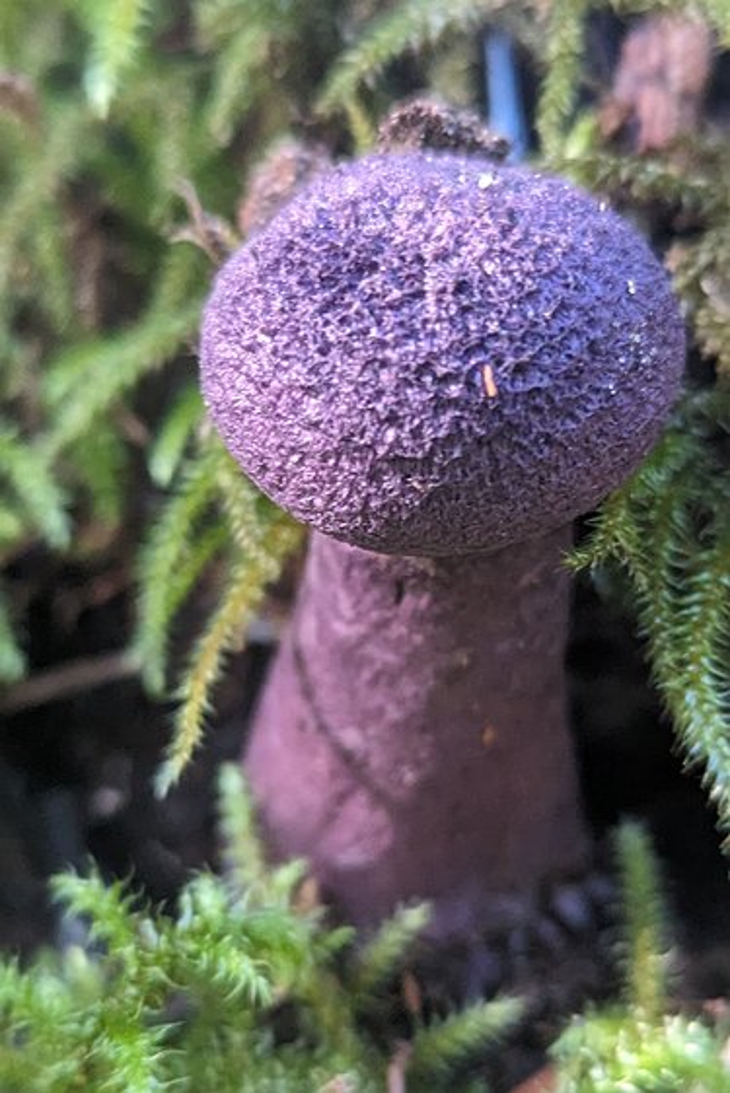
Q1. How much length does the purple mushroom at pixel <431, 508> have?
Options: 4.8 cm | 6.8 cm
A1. 4.8 cm

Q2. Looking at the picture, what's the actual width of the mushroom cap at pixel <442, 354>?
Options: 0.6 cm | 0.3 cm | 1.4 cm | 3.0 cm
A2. 3.0 cm

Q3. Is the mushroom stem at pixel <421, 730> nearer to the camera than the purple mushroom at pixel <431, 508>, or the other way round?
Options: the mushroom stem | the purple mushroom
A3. the purple mushroom

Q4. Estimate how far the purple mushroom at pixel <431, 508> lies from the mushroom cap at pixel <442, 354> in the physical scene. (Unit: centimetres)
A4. 1.0 cm

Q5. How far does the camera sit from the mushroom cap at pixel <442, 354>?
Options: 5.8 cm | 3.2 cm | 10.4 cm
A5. 10.4 cm

